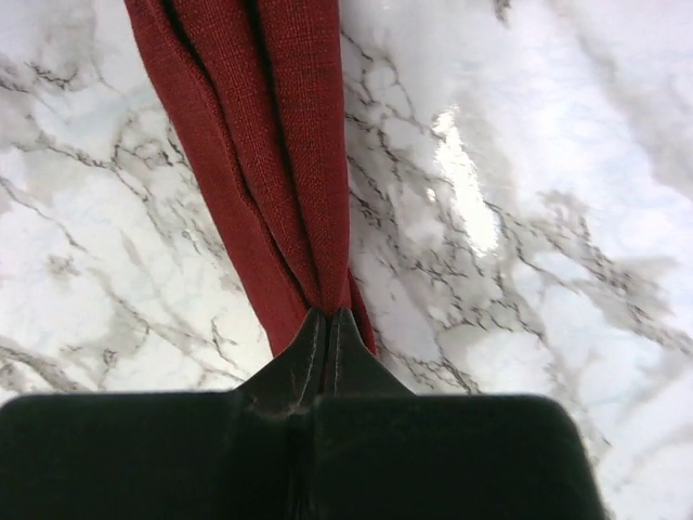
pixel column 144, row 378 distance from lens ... 25.5 cm
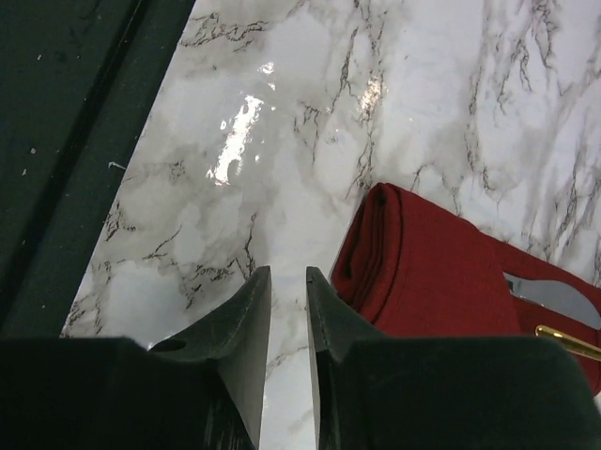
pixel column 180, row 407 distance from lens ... 5.3 cm
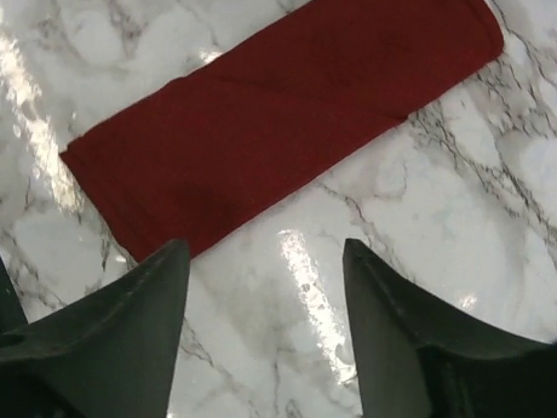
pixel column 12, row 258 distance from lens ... 26.5 cm
